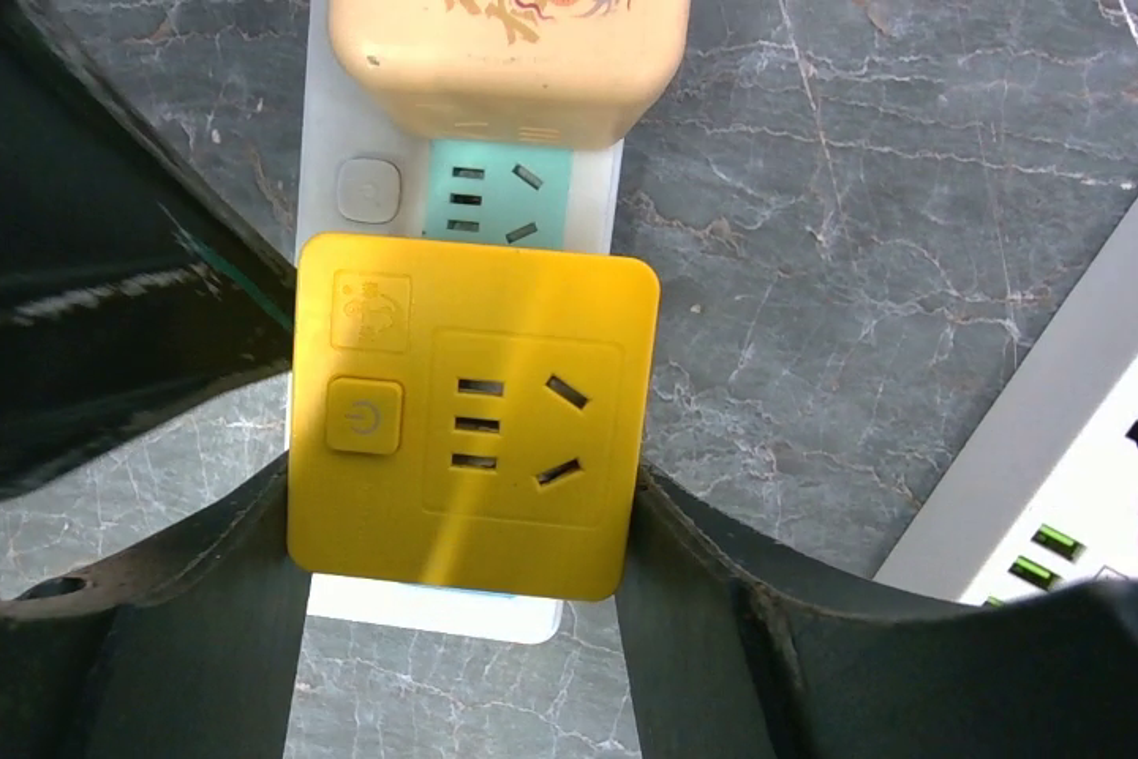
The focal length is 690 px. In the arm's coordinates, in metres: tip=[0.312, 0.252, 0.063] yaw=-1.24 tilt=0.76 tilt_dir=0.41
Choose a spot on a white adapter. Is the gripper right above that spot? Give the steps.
White adapter: at (1028, 522)
Where the gripper would land: (461, 458)
Error right in the picture ≈ 0.138 m
Error up in the picture ≈ -0.020 m
Picture right, in the arm's axes = (cos(yaw), sin(yaw)) = (cos(-1.24), sin(-1.24)) = (0.325, -0.946)
Picture up, in the arm's axes = (-sin(yaw), cos(yaw)) = (0.946, 0.325)
Move = error right * picture right + error up * picture up = 0.138 * (0.325, -0.946) + (-0.020) * (0.946, 0.325) = (0.026, -0.137) m
Target = tip + move = (0.312, 0.252) + (0.026, -0.137) = (0.338, 0.115) m
Length of the move = sqrt(0.026^2 + (-0.137)^2) = 0.139 m
Lined up (within 0.02 m)? 0.139 >= 0.02, so no
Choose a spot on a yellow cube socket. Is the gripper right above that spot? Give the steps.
Yellow cube socket: at (470, 372)
Where the gripper would land: (461, 458)
Error right in the picture ≈ 0.005 m
Error up in the picture ≈ 0.023 m
Picture right, in the arm's axes = (cos(yaw), sin(yaw)) = (cos(-1.24), sin(-1.24)) = (0.325, -0.946)
Picture up, in the arm's axes = (-sin(yaw), cos(yaw)) = (0.946, 0.325)
Move = error right * picture right + error up * picture up = 0.005 * (0.325, -0.946) + 0.023 * (0.946, 0.325) = (0.023, 0.003) m
Target = tip + move = (0.312, 0.252) + (0.023, 0.003) = (0.335, 0.255) m
Length of the move = sqrt(0.023^2 + 0.003^2) = 0.023 m
Lined up (within 0.02 m)? 0.023 >= 0.02, so no
